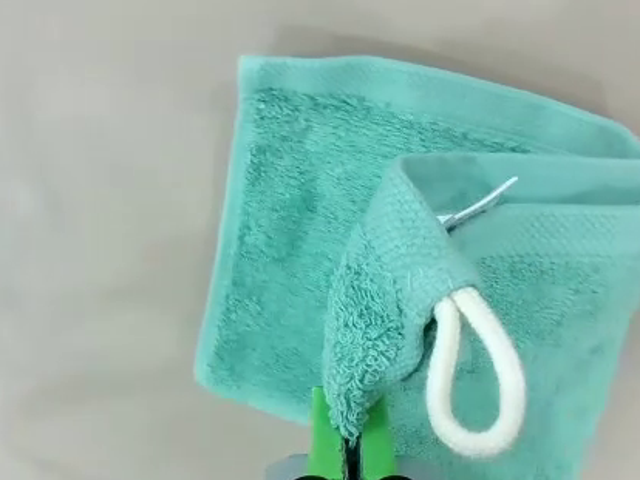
Please determine how far apart pixel x=257, y=219 and pixel x=631, y=229 are. I need it in cm.
The distance from pixel x=257, y=219 to pixel x=631, y=229 is 15.0 cm.
How far from the camera would you say pixel x=40, y=358 is? I need it in cm.
The camera sees pixel x=40, y=358 at a depth of 32.2 cm.
Need depth of pixel x=631, y=229 from the camera. I need it in cm.
The depth of pixel x=631, y=229 is 18.4 cm.
